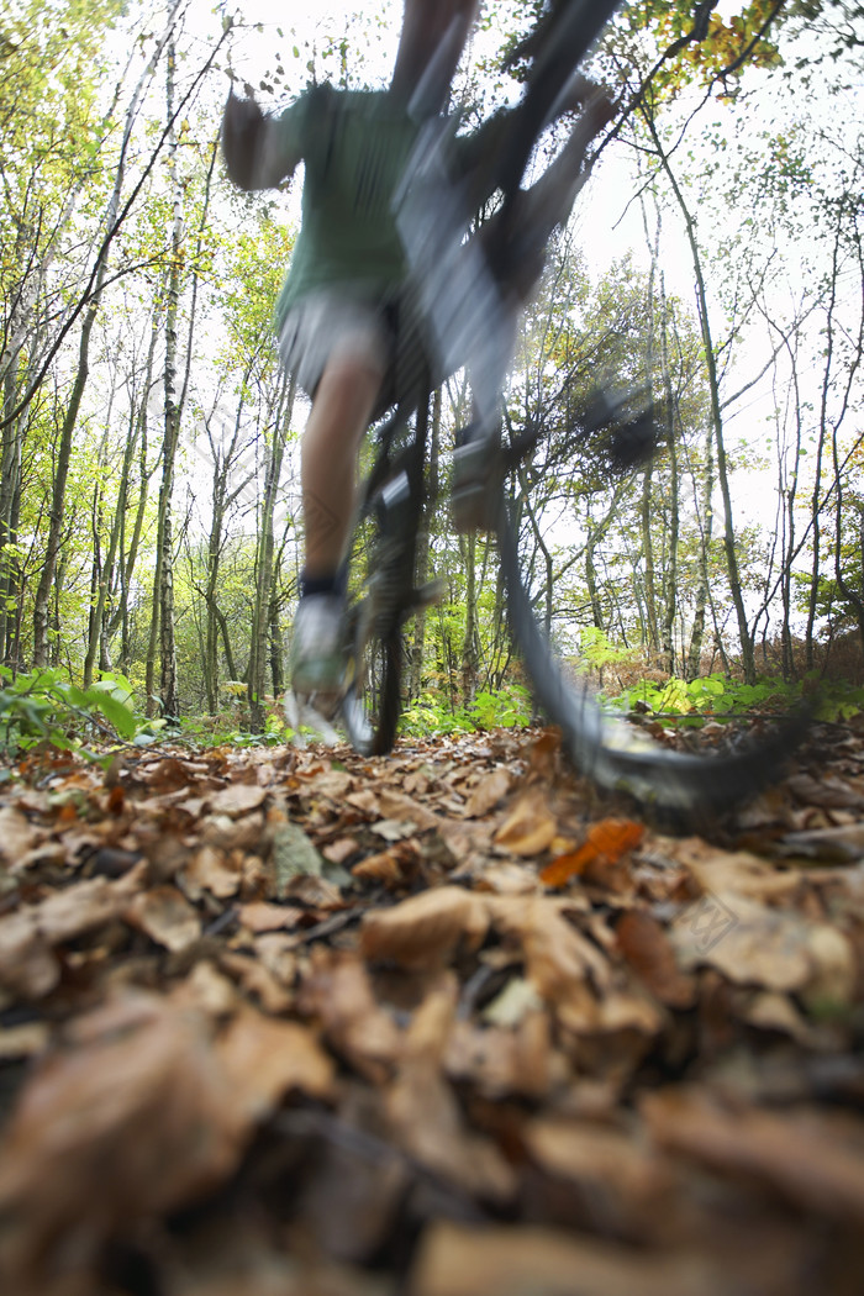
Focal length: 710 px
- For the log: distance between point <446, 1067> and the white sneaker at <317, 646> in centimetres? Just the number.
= 113.7
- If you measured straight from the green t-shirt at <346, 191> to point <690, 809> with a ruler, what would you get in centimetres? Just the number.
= 138.2
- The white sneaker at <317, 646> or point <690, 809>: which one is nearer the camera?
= point <690, 809>
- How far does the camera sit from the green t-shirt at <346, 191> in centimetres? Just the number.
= 147.5
